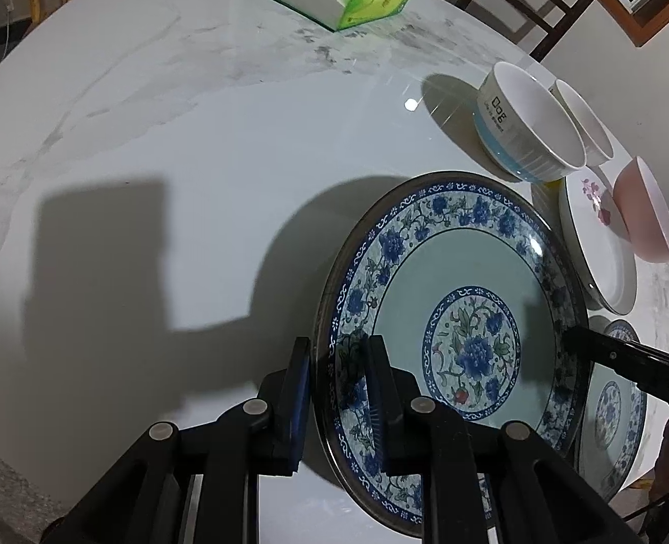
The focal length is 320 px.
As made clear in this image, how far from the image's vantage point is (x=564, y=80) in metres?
0.837

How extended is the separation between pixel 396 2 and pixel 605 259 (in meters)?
0.379

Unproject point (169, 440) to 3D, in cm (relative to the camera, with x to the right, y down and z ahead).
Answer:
(-4.2, 4.3, 6.4)

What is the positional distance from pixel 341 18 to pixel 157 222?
238 millimetres

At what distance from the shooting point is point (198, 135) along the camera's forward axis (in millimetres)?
167

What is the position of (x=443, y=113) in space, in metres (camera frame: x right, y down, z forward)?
(0.095, -0.139, 0.239)

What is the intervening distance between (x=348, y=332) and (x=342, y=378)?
0.062 ft

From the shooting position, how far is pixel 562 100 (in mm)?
230

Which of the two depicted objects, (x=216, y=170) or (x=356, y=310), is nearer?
(x=356, y=310)

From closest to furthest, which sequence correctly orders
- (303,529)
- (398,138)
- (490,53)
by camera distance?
(303,529)
(398,138)
(490,53)

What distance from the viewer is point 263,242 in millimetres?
160

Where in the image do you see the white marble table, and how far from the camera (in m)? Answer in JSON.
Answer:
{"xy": [138, 149], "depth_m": 0.153}

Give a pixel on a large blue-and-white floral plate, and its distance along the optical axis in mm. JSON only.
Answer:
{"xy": [465, 327], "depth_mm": 155}

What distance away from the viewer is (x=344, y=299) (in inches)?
4.92

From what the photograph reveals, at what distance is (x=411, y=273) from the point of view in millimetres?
147

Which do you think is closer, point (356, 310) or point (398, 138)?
point (356, 310)

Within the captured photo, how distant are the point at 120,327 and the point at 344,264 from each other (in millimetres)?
113

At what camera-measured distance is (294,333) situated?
0.500 feet

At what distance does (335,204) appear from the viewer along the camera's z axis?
17.9 centimetres
